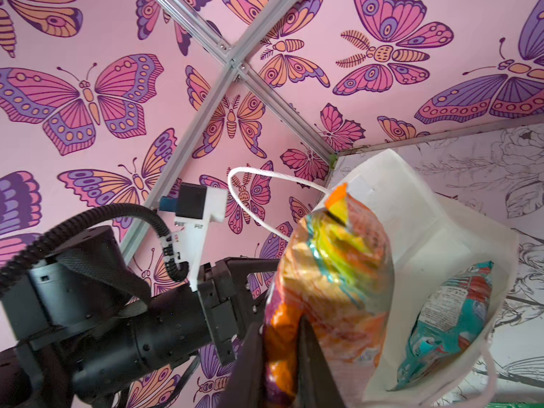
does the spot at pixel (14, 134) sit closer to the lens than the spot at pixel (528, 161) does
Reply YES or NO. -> NO.
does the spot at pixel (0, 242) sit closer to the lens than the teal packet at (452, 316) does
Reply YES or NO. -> NO.
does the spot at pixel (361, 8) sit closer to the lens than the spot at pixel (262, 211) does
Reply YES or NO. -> YES.
